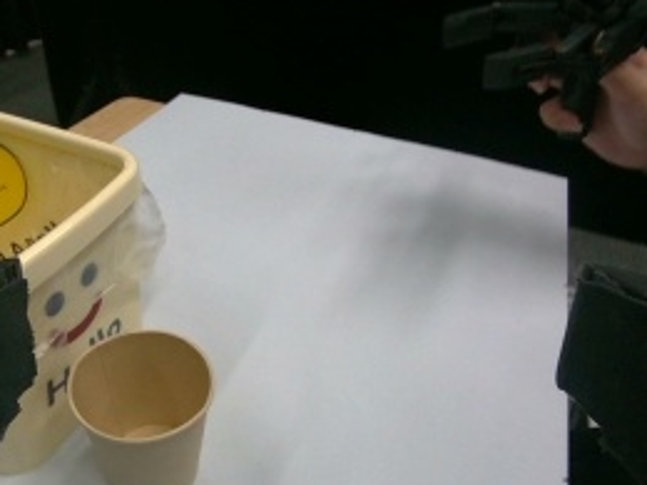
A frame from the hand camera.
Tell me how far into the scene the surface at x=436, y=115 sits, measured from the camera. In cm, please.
105.9 cm.
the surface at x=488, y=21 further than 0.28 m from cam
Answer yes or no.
Yes.
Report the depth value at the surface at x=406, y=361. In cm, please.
40.9 cm.
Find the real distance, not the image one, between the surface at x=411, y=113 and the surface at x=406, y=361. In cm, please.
75.4 cm.
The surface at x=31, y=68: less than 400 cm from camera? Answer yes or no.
Yes.
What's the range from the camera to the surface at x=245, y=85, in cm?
120.6 cm.
